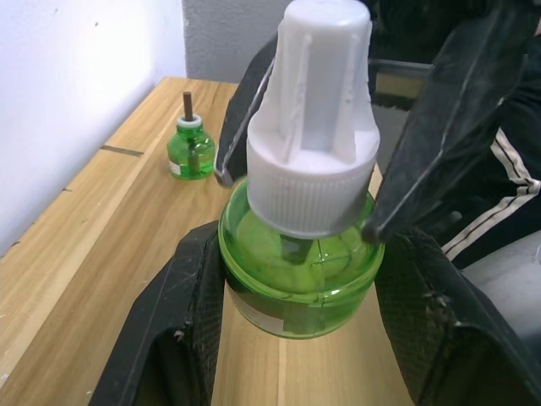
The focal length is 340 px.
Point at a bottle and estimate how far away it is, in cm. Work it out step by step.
Position in the image: (190, 147)
Edge pixels: (191, 100), (191, 178)
Size in pixels = 178 − 100 = 78 px
Real size ≈ 7.0 cm
Depth = focal length × real size ÷ size in pixels = 340 × 7.0 ÷ 78 = 30.5 cm
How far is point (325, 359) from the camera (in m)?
0.185
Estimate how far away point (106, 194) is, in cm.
28.5
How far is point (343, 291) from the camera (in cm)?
7.1
